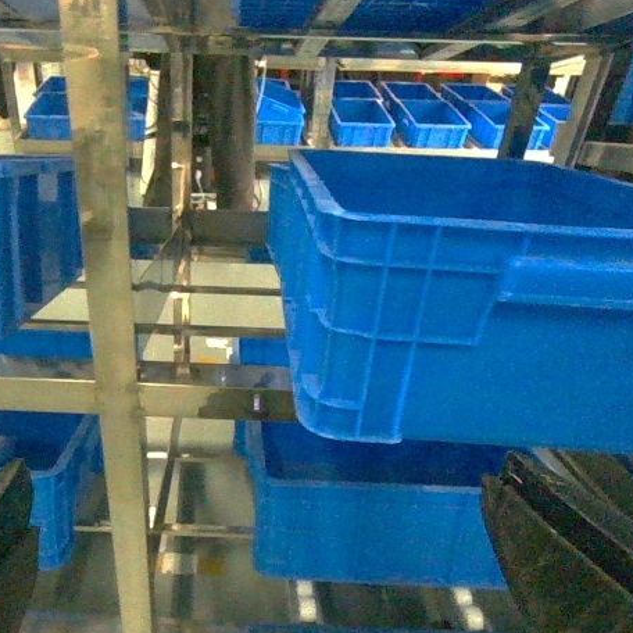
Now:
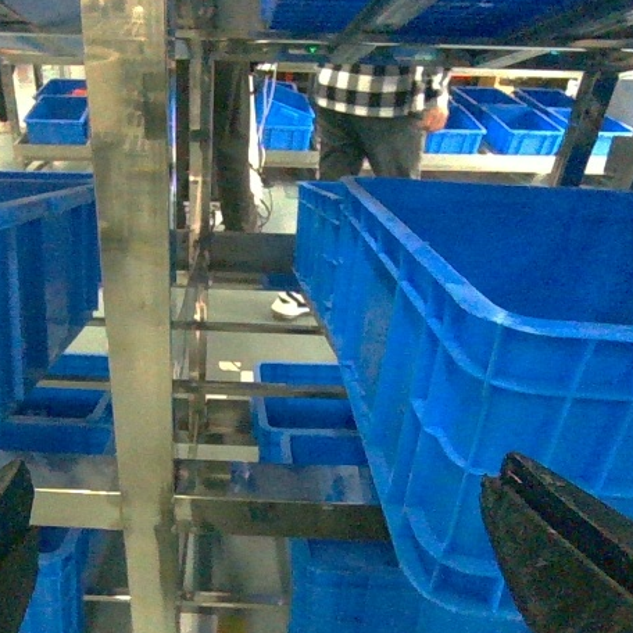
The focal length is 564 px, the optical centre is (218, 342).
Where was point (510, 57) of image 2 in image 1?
[448, 49]
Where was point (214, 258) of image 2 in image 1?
[196, 234]
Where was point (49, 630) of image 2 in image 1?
[44, 539]
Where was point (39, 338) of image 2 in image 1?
[35, 274]
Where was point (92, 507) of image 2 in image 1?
[73, 392]
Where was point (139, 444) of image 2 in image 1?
[110, 338]
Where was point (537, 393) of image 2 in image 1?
[370, 263]
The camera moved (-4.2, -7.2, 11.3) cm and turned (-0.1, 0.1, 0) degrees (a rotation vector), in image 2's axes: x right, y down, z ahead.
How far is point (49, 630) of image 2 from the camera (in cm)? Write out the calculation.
In image 1: (44, 539)
Lens distortion: small
Without the rotation = (44, 539) rotated by (0.1, -0.1, 0) degrees = (43, 538)
Shift in y = 538 - 630 = -92 px
Pixels from centre = 538 - 342 = 196 px
Depth = (focal length * move down - pixels from centre * move ahead) / shift = (564 * (-7.2) - 196 * 11.3) / (-92) = (-4060.8 - 2214.8) / (-92) = -6275.6 / (-92) = 68.2 cm
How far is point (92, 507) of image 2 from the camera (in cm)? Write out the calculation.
In image 1: (73, 392)
Lens distortion: small
Without the rotation = (73, 392) rotated by (0.1, -0.1, 0) degrees = (72, 391)
Shift in y = 391 - 507 = -116 px
Pixels from centre = 391 - 342 = 49 px
Depth = (focal length * move down - pixels from centre * move ahead) / shift = (564 * (-7.2) - 49 * 11.3) / (-116) = (-4060.8 - 553.7) / (-116) = -4614.5 / (-116) = 39.8 cm
